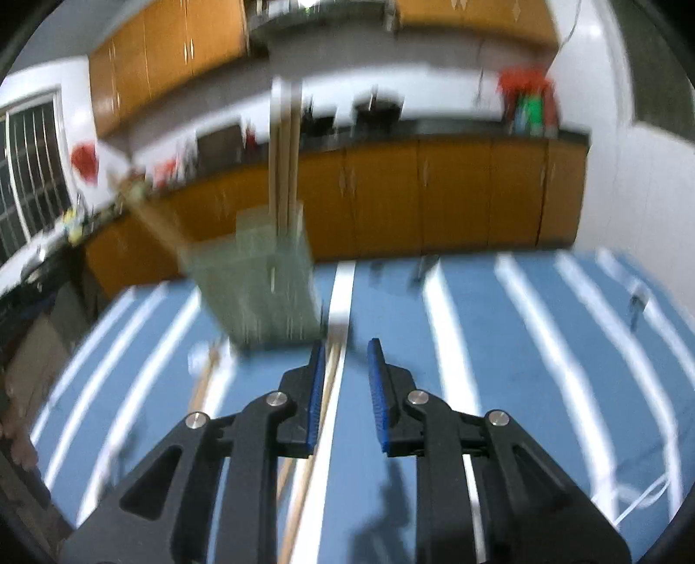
For the spot at x=144, y=152 versus the holder at pixel x=260, y=290, closer to the camera is the holder at pixel x=260, y=290.
Along the camera's viewing axis, the spot at x=291, y=200 is 19.8 cm out.
In the depth comparison of the spot at x=373, y=70 and the spot at x=475, y=349, the closer one is the spot at x=475, y=349.
The camera depth at the spot at x=351, y=380 is 27.3 cm.
The distance between the lens and the spot at x=485, y=128 is 135.1 cm.
The range from the camera to the spot at x=308, y=127 is 135.5 cm.
